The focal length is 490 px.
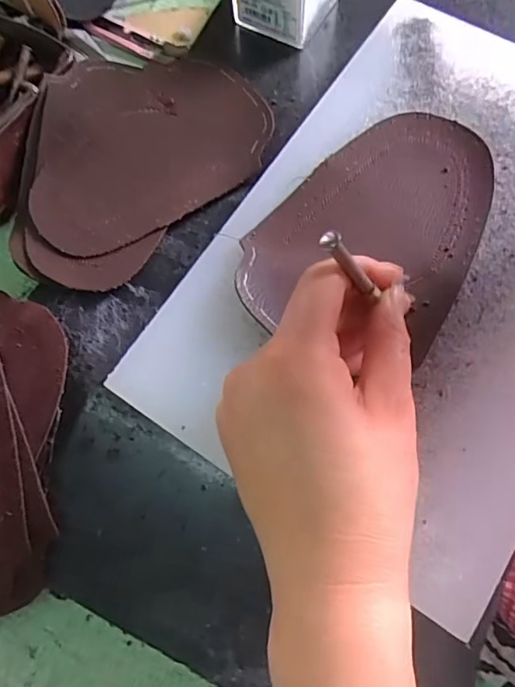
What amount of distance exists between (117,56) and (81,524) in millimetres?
332

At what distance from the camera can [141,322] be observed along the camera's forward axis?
0.283 m

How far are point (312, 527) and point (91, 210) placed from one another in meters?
0.226

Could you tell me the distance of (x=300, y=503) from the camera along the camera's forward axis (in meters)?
0.159

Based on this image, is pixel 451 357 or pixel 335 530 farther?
pixel 451 357

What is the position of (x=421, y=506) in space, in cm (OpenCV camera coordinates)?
(7.3, 7.3, 21.9)

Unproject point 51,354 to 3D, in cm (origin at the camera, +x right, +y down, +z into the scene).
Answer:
(-10.9, 0.6, 25.8)

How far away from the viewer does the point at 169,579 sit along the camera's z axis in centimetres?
24.3

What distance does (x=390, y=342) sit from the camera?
0.190 meters

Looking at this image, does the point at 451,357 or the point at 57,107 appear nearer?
the point at 451,357

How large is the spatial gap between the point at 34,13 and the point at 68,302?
0.234m

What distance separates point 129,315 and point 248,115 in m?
0.146

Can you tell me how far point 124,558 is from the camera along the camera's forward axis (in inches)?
9.71

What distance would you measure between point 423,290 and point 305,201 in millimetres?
78

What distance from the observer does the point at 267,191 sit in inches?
10.55

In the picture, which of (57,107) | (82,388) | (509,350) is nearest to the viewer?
(509,350)

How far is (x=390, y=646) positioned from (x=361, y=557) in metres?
0.025

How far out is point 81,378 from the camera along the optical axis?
274mm

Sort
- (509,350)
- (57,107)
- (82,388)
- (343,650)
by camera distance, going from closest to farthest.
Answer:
1. (343,650)
2. (509,350)
3. (82,388)
4. (57,107)

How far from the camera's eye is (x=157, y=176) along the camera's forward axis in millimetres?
299

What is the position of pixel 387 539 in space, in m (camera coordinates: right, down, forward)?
(0.041, 0.061, 0.153)

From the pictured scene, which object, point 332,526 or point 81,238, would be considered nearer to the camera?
point 332,526

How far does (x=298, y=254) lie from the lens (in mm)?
251
